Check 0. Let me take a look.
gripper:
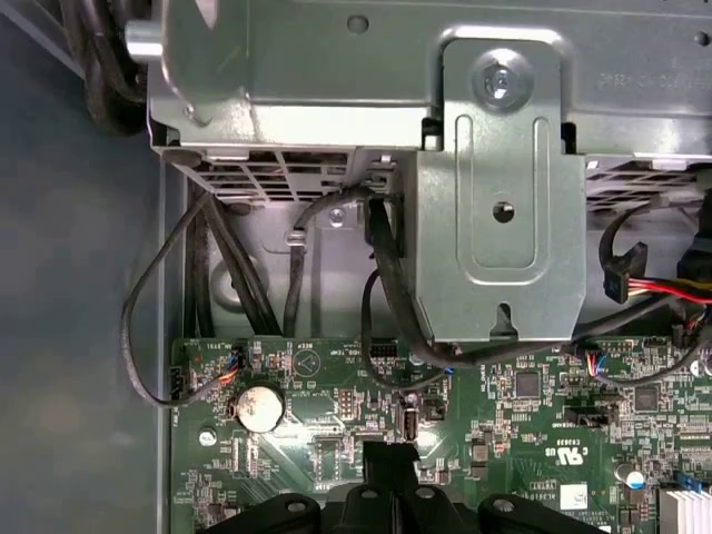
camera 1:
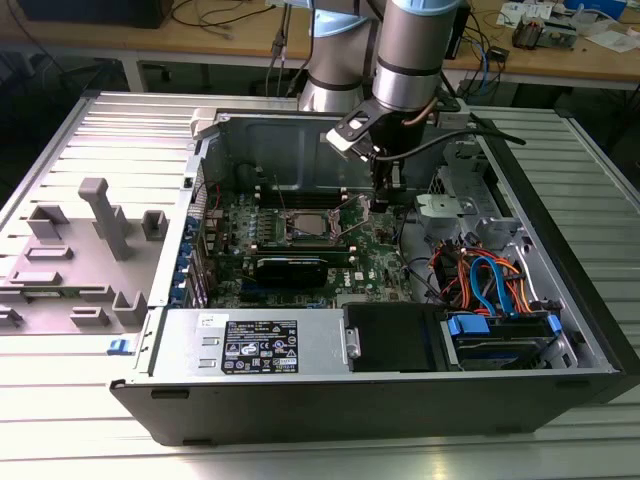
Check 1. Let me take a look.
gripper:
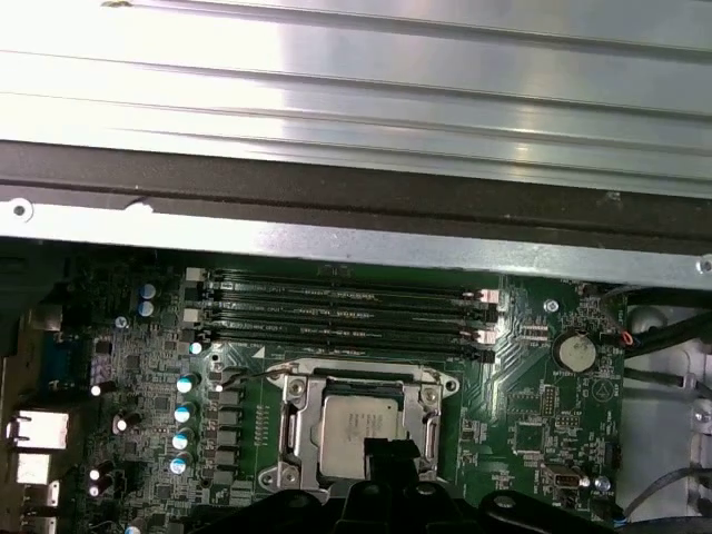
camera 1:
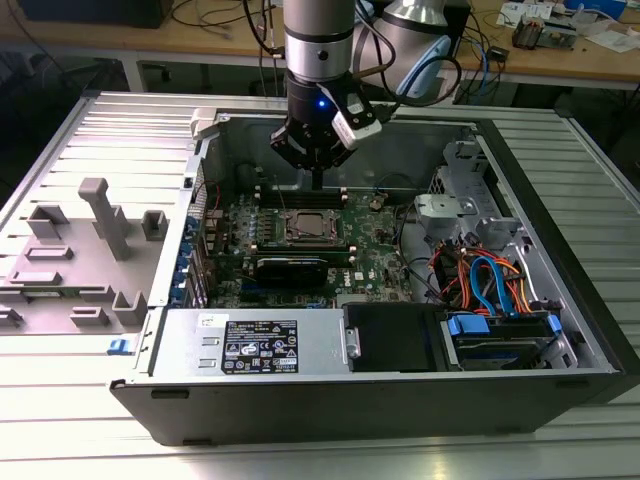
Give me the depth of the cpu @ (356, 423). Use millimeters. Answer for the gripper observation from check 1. 226 millimetres
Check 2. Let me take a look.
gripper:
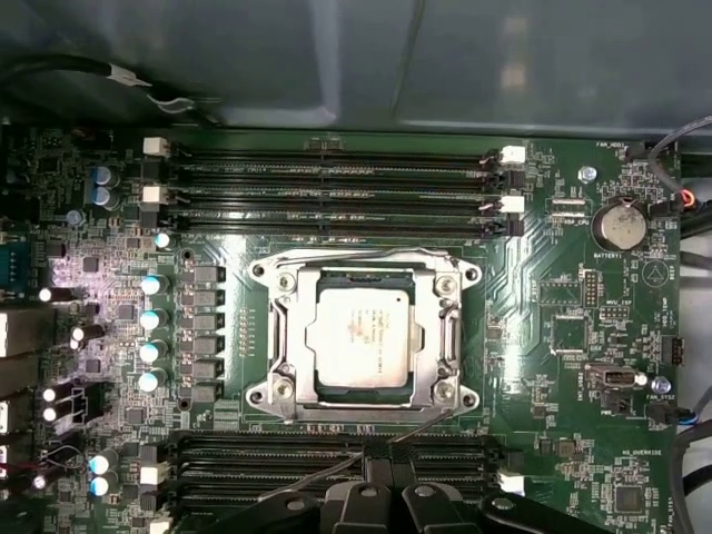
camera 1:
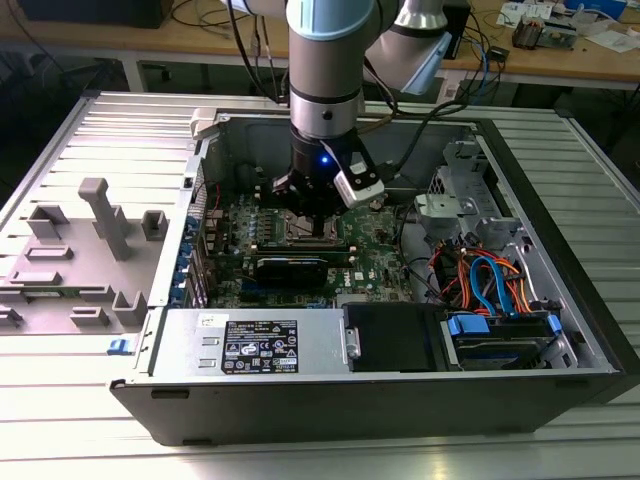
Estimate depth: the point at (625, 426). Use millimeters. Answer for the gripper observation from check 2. 197 millimetres
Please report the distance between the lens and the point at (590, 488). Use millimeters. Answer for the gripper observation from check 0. 205 millimetres
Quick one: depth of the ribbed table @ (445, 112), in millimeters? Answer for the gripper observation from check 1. 255 millimetres
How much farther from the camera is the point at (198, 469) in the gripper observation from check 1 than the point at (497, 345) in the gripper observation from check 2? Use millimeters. 34 millimetres
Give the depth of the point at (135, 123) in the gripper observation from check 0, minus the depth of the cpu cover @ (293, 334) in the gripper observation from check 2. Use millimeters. -43 millimetres
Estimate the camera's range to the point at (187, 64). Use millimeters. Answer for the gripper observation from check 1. 252 millimetres
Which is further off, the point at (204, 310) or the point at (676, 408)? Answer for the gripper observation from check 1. the point at (676, 408)
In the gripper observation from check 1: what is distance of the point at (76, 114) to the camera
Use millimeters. 253 millimetres
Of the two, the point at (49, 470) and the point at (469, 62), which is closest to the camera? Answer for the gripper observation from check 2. the point at (469, 62)
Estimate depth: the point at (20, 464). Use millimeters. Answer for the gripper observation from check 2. 185 millimetres
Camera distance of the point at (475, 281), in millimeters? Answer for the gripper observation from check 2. 196 millimetres
